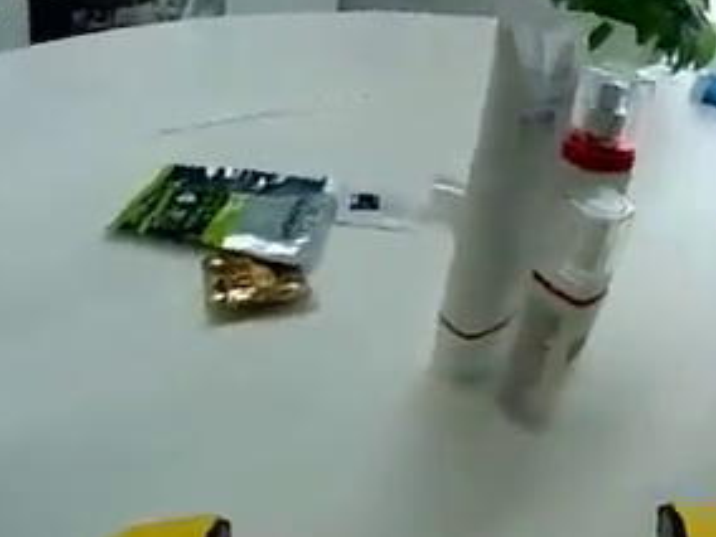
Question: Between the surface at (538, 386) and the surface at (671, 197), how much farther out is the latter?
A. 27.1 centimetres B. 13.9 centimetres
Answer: A

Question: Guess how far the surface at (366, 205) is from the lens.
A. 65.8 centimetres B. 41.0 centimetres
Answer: B

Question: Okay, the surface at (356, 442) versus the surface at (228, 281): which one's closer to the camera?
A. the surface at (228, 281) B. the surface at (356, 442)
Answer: B

